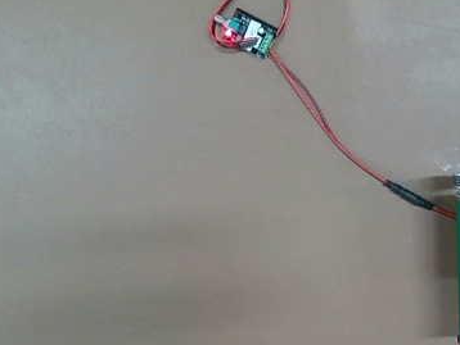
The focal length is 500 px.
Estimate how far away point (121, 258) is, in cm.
58.2
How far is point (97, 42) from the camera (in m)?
0.539
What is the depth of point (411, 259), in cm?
57.0
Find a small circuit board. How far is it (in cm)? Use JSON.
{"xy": [244, 26], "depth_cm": 52.0}
